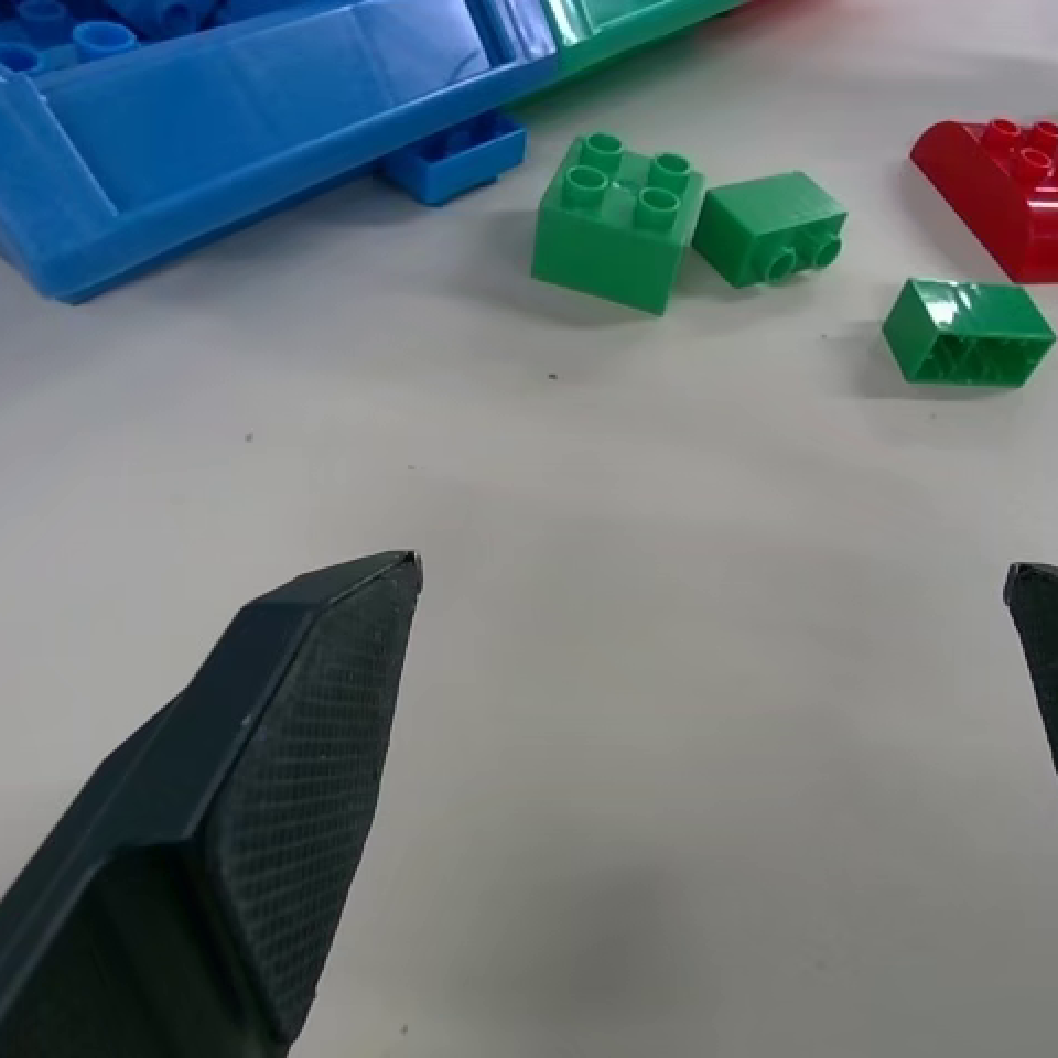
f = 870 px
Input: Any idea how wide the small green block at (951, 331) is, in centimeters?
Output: 2.2 cm
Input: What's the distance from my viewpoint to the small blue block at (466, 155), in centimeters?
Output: 19.3 cm
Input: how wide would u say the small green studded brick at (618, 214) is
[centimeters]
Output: 3.1 cm
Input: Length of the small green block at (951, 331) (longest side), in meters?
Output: 0.036 m
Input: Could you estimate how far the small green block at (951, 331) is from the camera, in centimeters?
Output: 18.3 cm
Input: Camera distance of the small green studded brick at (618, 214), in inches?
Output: 7.1 in
